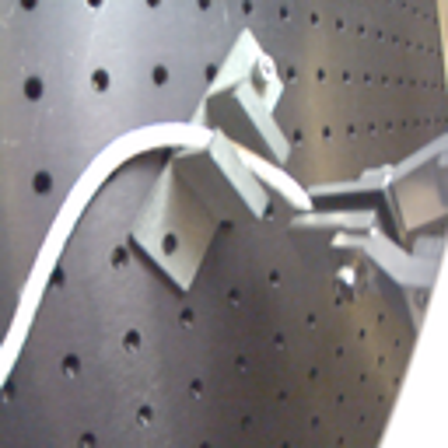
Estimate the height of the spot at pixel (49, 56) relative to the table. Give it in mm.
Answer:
0 mm
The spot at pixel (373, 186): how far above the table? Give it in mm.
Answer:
66 mm
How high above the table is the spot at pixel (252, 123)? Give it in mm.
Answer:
27 mm
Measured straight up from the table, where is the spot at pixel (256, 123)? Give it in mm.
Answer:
28 mm
